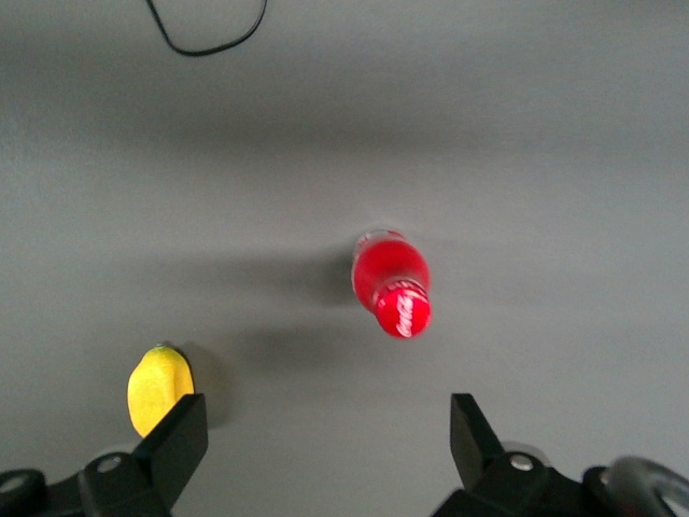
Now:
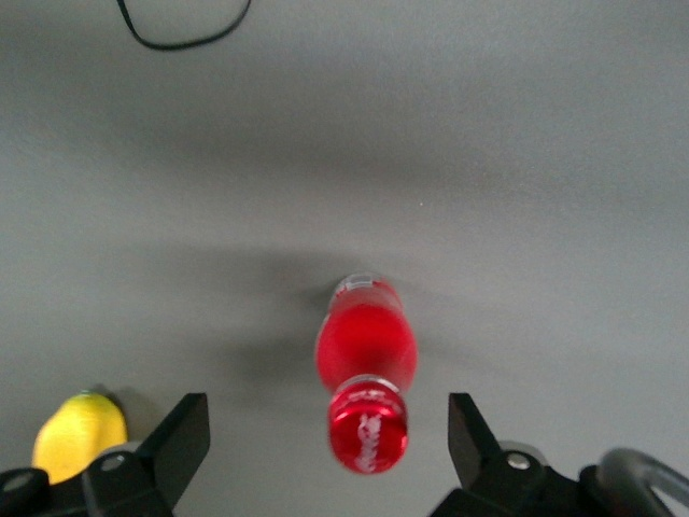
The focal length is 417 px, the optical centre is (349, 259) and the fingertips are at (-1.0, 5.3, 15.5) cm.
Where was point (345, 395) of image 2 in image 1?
[384, 288]
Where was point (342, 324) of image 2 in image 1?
[370, 255]
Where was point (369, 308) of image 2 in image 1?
[391, 242]
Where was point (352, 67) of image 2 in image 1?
[354, 56]
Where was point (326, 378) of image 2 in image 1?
[365, 291]
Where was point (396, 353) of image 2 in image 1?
[415, 267]
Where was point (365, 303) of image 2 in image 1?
[384, 240]
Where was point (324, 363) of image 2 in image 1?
[361, 282]
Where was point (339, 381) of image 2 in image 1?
[376, 285]
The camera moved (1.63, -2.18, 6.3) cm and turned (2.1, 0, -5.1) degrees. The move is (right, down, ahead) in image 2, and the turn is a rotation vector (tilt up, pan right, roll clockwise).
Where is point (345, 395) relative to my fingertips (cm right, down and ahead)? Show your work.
Same point in image 1: (384, 288)
Lens distortion: small
With the camera's turn undone = (384, 288) rotated by (-2.1, 0, 5.1) degrees = (381, 306)
Shift in y = 306 - 395 = -89 px
Pixels from centre = 306 - 259 = 47 px
Depth = (focal length * move down - pixels from centre * move ahead) / shift = (417 * (-2.18) - 47 * 6.3) / (-89) = (-909.06 - 296.1) / (-89) = -1205.16 / (-89) = 13.5 cm
Right of the camera = (x - centre x) * depth / focal length = (345 - 349) * 13.5 / 417 = -0.1 cm
Down from the camera = (y - centre y) * depth / focal length = (395 - 259) * 13.5 / 417 = 4.4 cm
Offset = (right, down, depth) - fingertips = (-0.1, 4.4, 13.5) - (-1.0, 5.3, 15.5) = (0.9, -0.9, -2.0) cm
Between the fingers? maybe
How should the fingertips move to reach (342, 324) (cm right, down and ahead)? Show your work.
Same point in image 1: (370, 255)
Lens distortion: small
With the camera's turn undone = (370, 255) rotated by (-2.1, 0, 5.1) degrees = (370, 272)
Shift in y = 272 - 324 = -52 px
Pixels from centre = 272 - 259 = 13 px
Depth = (focal length * move down - pixels from centre * move ahead) / shift = (417 * (-2.18) - 13 * 6.3) / (-52) = (-909.06 - 81.9) / (-52) = -990.96 / (-52) = 19.1 cm
Right of the camera = (x - centre x) * depth / focal length = (342 - 349) * 19.1 / 417 = -0.3 cm
Down from the camera = (y - centre y) * depth / focal length = (324 - 259) * 19.1 / 417 = 3.0 cm
Offset = (right, down, depth) - fingertips = (-0.3, 3.0, 19.1) - (-1.0, 5.3, 15.5) = (0.7, -2.3, 3.6) cm
Between the fingers? no
